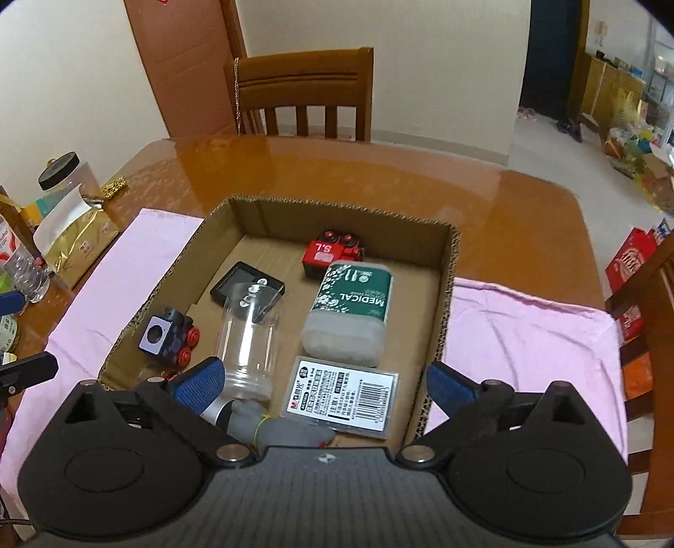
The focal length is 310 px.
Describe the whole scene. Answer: A polished wooden table with a pink cloth on it holds an open cardboard box containing small toy vehicles, a bottle with a green label, a clear container and a few other items. Black gripper fingers with blue pads reach in from the bottom of the view, and more containers and packets sit at the left of the table. Wooden chairs stand around the table, and a doorway and a cluttered area of the room are visible in the background.
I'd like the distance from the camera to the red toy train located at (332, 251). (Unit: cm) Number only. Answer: 30.9
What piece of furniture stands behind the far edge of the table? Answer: A wooden chair
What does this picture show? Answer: A shallow cardboard box holding several small items sits on a pink cloth on a wooden table, with black gripper fingers in the foreground.
